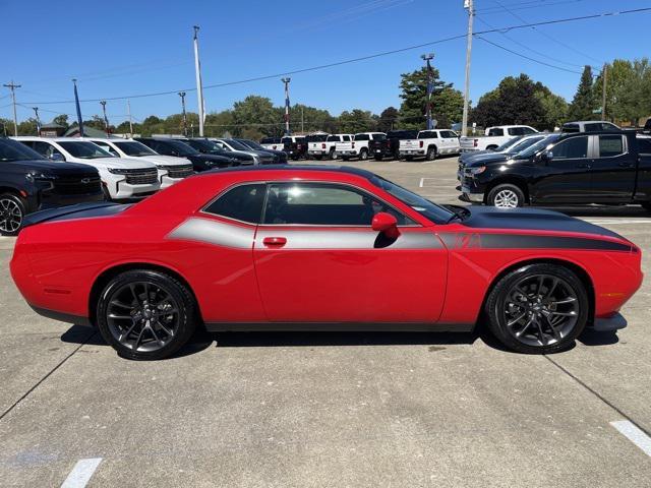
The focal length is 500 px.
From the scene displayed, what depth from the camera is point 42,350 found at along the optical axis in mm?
4223

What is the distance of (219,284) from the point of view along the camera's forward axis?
379 centimetres

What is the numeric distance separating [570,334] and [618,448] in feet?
4.06

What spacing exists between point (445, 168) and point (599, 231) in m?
23.7

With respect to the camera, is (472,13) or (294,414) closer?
(294,414)

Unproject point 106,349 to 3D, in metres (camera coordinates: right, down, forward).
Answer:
(-1.86, 0.89, 4.22)

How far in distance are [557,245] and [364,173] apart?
1617 millimetres

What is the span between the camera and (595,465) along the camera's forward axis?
2.61 metres

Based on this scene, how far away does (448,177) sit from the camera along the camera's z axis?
2148 centimetres

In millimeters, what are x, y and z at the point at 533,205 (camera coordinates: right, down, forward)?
(4356, -799, 10422)

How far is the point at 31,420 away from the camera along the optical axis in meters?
3.15

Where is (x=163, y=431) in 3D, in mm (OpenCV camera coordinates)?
(-975, 1128, 2990)

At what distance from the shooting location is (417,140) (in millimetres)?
31844

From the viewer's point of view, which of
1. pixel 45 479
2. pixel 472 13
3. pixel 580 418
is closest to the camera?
pixel 45 479

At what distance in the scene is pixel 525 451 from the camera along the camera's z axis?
8.96 feet

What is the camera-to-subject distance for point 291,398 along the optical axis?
335 centimetres

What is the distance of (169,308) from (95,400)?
0.83 meters

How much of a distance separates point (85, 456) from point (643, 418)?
3.27 metres

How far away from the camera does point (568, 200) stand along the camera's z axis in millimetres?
9938

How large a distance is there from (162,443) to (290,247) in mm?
1562

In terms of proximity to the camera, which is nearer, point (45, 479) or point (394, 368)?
point (45, 479)

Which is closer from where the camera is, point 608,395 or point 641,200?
point 608,395

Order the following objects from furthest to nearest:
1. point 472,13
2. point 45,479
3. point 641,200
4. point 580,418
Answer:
point 472,13
point 641,200
point 580,418
point 45,479
